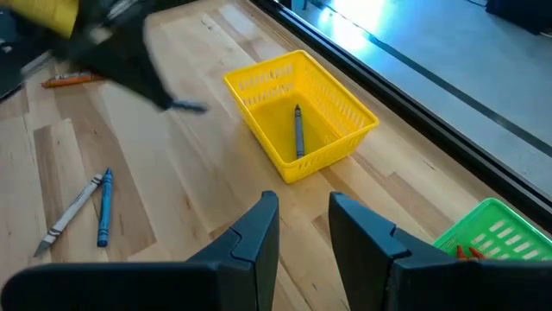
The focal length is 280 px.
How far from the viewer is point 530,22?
83.78 inches

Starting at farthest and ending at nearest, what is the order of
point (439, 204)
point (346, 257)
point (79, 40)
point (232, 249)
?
1. point (439, 204)
2. point (79, 40)
3. point (346, 257)
4. point (232, 249)

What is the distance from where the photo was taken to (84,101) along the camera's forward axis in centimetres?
38.6

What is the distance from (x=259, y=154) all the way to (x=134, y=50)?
16.4 cm

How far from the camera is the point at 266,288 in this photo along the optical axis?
70 mm

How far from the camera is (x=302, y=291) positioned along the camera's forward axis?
239mm

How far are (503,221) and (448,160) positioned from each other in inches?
4.35

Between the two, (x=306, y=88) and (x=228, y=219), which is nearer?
(x=228, y=219)

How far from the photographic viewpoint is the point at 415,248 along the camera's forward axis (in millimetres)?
64

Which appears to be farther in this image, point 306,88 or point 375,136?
point 306,88

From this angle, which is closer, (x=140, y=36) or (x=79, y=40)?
(x=79, y=40)

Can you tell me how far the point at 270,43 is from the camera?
472 millimetres

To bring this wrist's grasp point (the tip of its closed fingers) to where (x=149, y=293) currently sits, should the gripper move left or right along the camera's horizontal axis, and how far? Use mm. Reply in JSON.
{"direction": "left", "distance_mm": 27}

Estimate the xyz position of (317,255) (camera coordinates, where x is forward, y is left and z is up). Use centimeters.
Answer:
(25.8, -3.4, -9.2)

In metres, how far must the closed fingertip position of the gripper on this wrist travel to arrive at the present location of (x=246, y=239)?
0.046

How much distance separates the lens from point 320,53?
0.449 m

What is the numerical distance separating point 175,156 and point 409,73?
188.3 cm

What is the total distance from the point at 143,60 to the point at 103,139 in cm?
16.9

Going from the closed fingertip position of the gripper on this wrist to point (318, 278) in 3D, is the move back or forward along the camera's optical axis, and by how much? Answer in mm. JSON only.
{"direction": "forward", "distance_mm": 136}

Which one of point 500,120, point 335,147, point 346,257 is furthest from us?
point 500,120

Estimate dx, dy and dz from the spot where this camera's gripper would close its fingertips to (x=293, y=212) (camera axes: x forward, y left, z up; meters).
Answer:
(0.176, -0.002, -0.039)

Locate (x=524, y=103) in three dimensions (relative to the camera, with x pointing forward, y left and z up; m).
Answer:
(1.663, -1.462, 0.312)

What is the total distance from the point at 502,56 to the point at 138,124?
245.0 cm

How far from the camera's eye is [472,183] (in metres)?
0.303

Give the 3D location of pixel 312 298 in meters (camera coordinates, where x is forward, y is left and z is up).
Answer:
(0.236, -0.026, -0.121)

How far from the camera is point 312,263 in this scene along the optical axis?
0.254 meters

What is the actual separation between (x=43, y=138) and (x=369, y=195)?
39.8 centimetres
